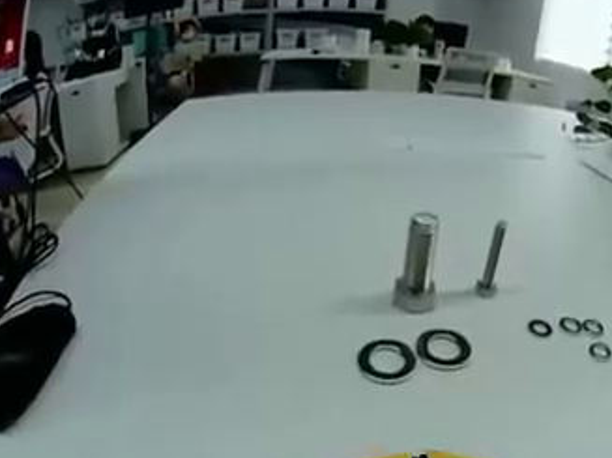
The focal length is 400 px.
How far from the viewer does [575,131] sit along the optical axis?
714mm

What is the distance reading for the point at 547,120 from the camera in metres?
0.936

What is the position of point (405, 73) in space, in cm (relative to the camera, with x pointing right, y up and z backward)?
(72.4, 125.9, -293.8)

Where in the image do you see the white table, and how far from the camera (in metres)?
(240,199), 0.451 metres

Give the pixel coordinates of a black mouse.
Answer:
(25,357)

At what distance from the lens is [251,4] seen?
15.529 ft

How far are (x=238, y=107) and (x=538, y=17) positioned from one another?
400.2 cm

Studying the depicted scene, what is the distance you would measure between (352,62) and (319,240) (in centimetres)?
336.4

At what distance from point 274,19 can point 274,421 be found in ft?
18.017

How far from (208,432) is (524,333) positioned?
8.51 inches

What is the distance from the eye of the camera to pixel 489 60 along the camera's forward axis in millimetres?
2749

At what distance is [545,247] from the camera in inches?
13.18

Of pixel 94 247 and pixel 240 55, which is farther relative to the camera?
pixel 240 55

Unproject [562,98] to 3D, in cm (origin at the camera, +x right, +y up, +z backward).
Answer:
(229.9, 133.4, -302.3)

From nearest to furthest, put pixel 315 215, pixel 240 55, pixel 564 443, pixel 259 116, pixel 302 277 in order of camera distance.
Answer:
pixel 564 443 → pixel 302 277 → pixel 315 215 → pixel 259 116 → pixel 240 55

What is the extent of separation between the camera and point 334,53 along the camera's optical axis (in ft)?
9.916

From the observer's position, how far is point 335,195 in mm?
447

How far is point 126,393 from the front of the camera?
216 millimetres

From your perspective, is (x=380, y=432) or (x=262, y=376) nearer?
(x=380, y=432)
